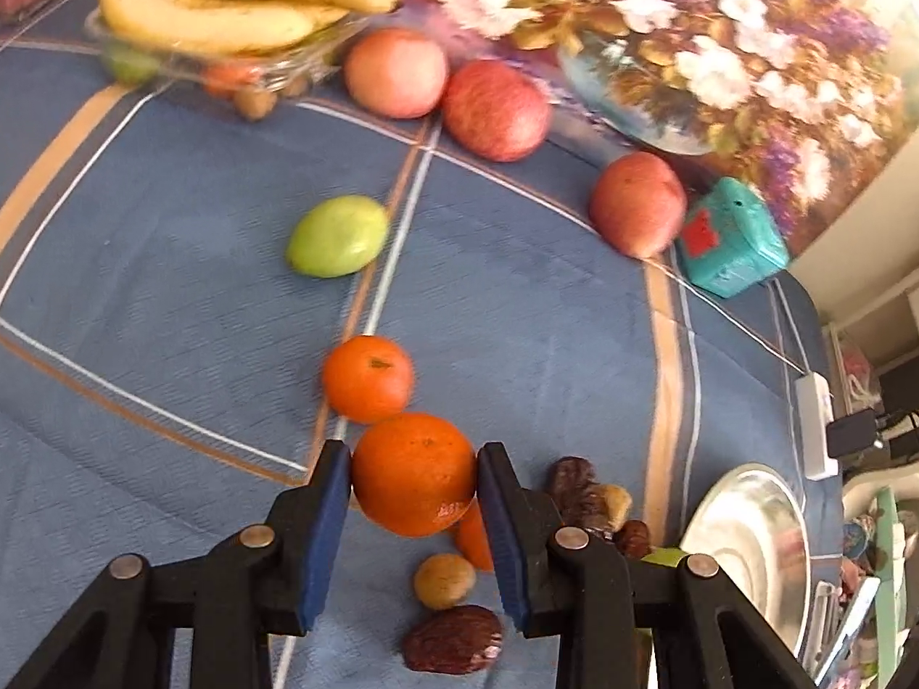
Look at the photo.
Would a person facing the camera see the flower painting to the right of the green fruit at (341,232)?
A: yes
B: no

B: no

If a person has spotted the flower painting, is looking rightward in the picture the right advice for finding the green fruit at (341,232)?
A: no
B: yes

A: no

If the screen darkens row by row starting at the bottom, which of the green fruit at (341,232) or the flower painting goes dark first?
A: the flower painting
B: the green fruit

B: the green fruit

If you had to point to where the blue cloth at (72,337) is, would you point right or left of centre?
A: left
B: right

A: left

